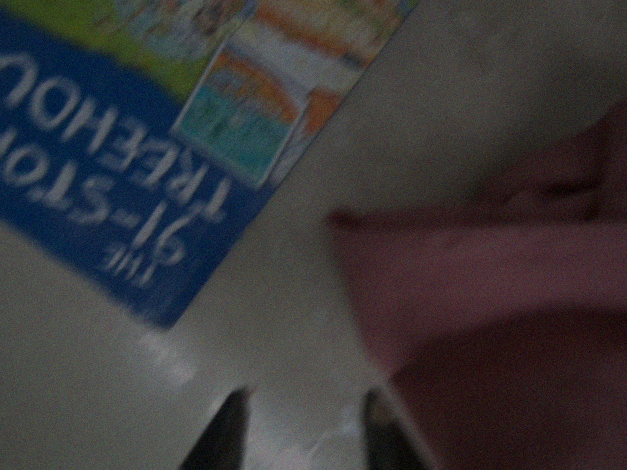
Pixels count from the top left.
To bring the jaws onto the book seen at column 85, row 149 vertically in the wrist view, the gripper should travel 6.9 cm up.
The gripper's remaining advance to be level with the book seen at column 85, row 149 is 4.5 cm.
